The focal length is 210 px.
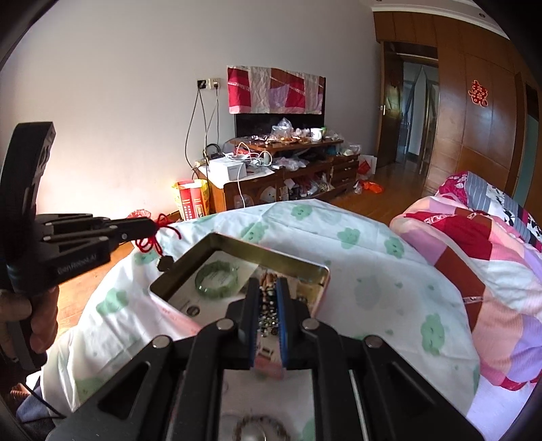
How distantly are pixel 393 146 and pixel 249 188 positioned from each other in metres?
3.08

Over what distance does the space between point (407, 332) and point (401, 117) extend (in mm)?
3999

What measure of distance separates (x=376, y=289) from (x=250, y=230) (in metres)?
0.25

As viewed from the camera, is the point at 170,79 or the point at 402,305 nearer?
the point at 402,305

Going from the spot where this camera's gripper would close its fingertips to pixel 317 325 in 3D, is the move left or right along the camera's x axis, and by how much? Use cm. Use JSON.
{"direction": "right", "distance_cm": 2.0}

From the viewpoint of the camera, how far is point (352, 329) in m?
0.23

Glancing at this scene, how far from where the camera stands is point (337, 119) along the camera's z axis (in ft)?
6.27

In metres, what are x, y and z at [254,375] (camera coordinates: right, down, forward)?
(-0.011, 0.156, 0.185)

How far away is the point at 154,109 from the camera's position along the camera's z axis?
105.6cm

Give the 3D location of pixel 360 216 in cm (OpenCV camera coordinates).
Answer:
(21.4, -3.2, 43.1)

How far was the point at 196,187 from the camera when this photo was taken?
1.27m

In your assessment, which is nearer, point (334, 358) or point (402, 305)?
point (334, 358)

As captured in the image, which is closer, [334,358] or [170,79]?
[334,358]

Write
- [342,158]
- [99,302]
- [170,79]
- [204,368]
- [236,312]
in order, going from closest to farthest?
[204,368] < [236,312] < [99,302] < [170,79] < [342,158]

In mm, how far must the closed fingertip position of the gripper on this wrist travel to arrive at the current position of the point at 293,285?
172

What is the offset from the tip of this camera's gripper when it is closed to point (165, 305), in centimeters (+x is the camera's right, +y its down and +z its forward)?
(-11.8, 5.0, 8.2)

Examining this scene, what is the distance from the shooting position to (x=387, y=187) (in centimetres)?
218.5

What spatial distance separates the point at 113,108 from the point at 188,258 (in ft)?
4.35

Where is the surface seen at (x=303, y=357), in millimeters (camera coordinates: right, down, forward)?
(14, 45, 63)

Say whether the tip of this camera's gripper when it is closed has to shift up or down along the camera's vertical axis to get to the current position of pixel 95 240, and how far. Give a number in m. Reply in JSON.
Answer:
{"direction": "up", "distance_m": 0.030}

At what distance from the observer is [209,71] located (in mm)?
1103

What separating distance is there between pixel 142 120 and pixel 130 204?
597mm

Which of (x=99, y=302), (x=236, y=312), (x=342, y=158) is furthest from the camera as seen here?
(x=342, y=158)

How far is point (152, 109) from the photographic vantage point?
104.8cm

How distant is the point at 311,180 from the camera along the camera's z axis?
1.65m

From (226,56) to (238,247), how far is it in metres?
1.52

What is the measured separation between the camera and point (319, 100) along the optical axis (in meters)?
1.53
